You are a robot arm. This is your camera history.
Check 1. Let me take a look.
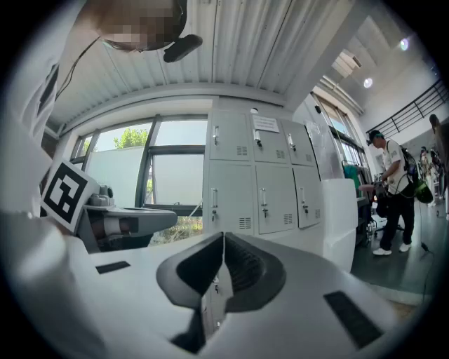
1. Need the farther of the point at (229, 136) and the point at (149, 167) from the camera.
The point at (149, 167) is deeper.
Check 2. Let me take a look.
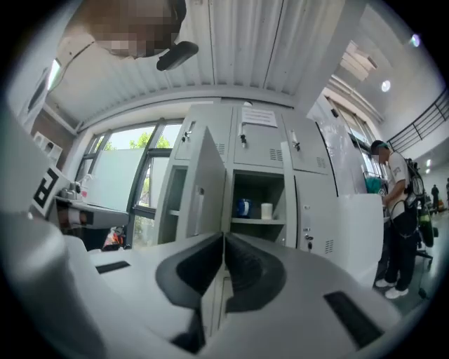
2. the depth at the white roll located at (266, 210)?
Roughly 46.7 centimeters from the viewpoint.
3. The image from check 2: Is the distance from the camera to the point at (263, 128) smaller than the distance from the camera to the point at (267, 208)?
No
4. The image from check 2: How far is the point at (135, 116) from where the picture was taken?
144.2 centimeters, roughly.
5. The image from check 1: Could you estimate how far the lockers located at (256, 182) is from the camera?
That's 62.8 centimeters.
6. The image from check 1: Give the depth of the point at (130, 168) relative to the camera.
126.8 centimeters or so.
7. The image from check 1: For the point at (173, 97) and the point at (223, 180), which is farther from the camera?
The point at (173, 97), I'd say.
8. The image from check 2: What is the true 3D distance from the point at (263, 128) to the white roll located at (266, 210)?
I'd say 44.1 centimeters.
